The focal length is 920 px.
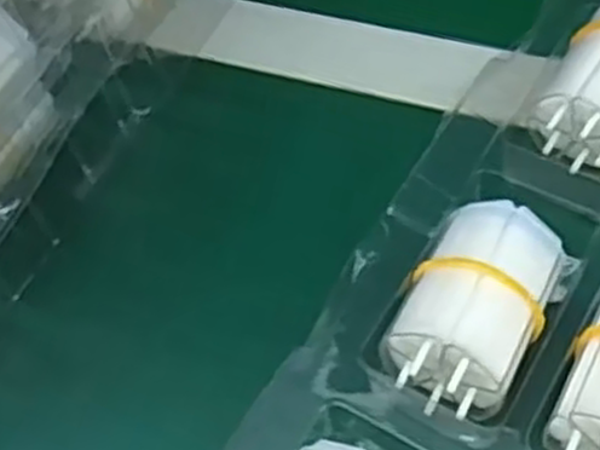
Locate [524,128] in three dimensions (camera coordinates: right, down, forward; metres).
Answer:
(0.081, -0.035, 0.332)

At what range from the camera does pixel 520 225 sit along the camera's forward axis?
28.2 centimetres

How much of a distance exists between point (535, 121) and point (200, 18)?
147 mm

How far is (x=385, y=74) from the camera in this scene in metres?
0.425

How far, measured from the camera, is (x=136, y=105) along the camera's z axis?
357 mm

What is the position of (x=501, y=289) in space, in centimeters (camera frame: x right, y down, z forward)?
(5.8, 1.8, 26.6)

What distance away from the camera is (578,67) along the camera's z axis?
1.057ft

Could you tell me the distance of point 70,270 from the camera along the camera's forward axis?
33.6 centimetres

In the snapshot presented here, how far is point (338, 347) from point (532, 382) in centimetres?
5.7

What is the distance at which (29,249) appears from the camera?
1.037ft

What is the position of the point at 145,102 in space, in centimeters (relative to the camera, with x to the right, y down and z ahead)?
(-6.1, -4.8, 35.9)

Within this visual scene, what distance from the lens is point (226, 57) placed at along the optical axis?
39.0cm

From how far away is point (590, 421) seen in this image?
249 millimetres

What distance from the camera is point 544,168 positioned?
32.4cm
